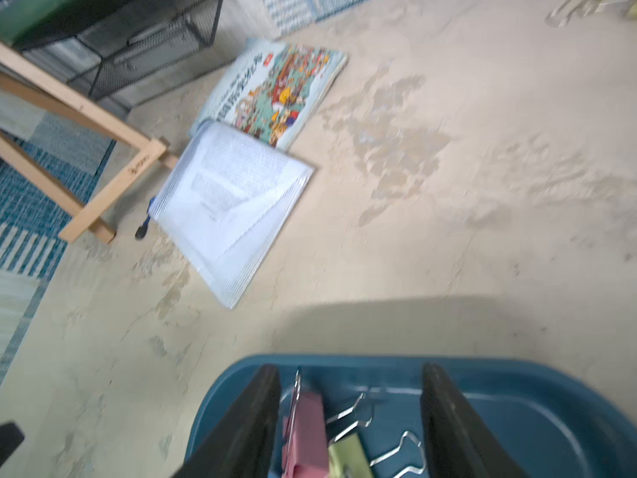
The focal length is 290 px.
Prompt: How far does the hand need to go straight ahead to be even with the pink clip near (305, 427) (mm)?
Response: 52

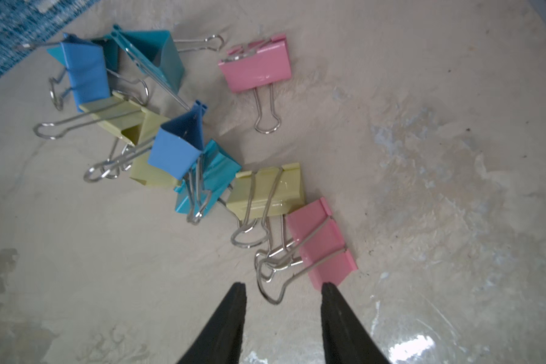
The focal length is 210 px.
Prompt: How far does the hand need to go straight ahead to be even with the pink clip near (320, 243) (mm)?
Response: 44

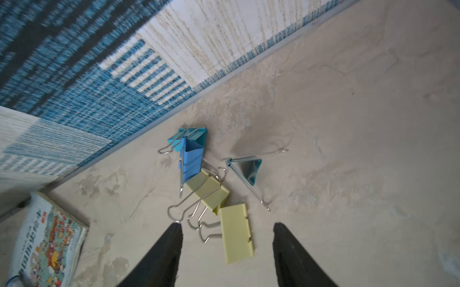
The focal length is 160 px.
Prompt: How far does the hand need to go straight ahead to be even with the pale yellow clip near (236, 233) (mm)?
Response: 55

